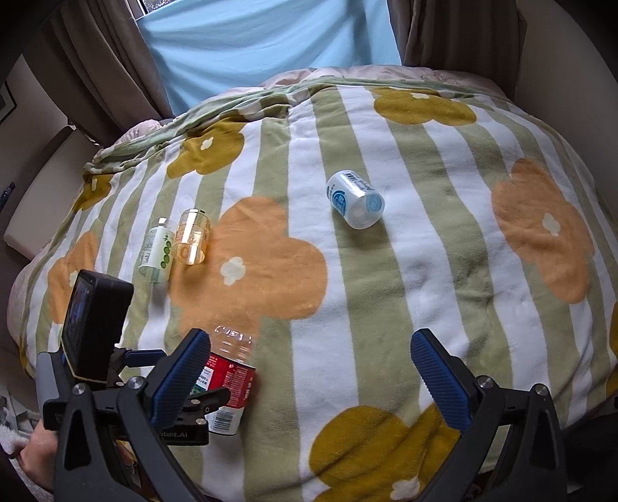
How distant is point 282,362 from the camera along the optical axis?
0.264 meters

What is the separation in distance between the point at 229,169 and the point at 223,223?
146 mm

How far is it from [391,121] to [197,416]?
529 mm

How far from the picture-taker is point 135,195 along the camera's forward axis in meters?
0.507

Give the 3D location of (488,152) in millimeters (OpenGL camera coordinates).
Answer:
(336, 207, -309)

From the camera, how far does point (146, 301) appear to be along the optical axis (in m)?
0.361

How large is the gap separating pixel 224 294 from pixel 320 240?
16.0cm

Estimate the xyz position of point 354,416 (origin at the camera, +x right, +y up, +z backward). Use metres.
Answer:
(0.050, -0.166, -0.217)

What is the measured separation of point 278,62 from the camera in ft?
2.410

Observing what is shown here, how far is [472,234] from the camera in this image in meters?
0.278

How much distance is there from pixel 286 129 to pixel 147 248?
384 millimetres

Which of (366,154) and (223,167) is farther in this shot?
(223,167)

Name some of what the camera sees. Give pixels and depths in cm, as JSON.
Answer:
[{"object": "striped flower-print blanket", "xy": [386, 270], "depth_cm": 28.9}, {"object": "plastic bottle", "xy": [227, 382], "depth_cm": 21.7}]

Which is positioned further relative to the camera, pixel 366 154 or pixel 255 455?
pixel 366 154

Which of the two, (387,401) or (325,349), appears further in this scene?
(325,349)

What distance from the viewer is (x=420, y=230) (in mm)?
305

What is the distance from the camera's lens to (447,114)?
36.2 centimetres

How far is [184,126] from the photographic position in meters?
0.571
